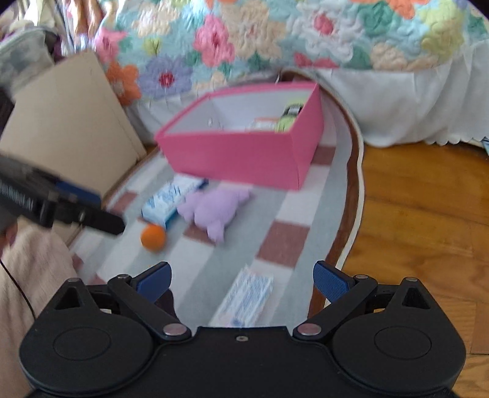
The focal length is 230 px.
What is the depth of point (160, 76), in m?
0.54
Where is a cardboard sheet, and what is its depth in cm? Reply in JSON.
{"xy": [70, 122], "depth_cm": 41.0}
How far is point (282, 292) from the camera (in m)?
0.25
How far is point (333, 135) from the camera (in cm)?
42.3
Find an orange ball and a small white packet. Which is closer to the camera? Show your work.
Orange ball: pixel (152, 237), depth ≈ 33.5 cm
Small white packet: pixel (247, 295), depth ≈ 23.5 cm
Comparison: 23.5 < 33.5
Answer: small white packet
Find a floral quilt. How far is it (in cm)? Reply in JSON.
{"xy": [275, 36], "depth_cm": 35.5}
